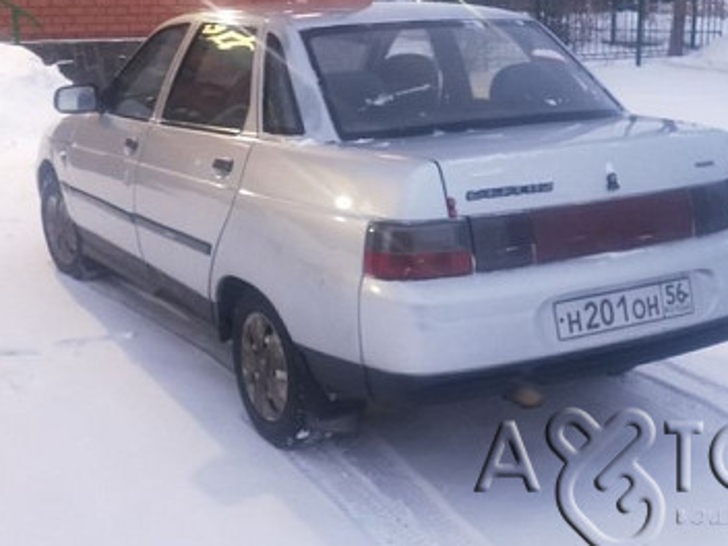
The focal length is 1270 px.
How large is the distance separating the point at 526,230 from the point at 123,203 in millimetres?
2375

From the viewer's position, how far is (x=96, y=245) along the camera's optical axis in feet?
20.3

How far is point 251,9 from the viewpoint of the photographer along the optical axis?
5.25 metres

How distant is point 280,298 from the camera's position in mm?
4190

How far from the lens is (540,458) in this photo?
4410 mm

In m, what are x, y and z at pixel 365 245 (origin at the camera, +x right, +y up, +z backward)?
(0.00, 0.08, -3.79)

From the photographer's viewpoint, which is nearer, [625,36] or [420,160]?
[420,160]

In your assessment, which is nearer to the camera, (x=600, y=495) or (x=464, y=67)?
(x=600, y=495)

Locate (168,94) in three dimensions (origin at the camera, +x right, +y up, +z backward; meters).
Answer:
(-0.82, 0.75, -5.36)

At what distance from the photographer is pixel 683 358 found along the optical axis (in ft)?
17.4

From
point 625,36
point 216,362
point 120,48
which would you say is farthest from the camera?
point 625,36

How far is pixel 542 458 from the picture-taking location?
14.5ft

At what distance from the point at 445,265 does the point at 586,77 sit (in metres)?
1.63

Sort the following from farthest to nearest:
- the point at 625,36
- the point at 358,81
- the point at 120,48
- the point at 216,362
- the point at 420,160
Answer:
the point at 625,36, the point at 120,48, the point at 216,362, the point at 358,81, the point at 420,160

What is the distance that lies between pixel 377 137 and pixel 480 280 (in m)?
0.84

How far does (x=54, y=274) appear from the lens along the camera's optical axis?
7070 mm

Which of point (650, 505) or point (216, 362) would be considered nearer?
point (650, 505)

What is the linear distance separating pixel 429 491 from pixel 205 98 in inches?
75.0

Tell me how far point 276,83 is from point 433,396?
1.43 m

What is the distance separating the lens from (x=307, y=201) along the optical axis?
161 inches

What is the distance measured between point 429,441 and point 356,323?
0.90 metres

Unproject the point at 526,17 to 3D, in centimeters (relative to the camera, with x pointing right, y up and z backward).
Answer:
(67, 106, -523)

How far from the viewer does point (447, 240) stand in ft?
12.3
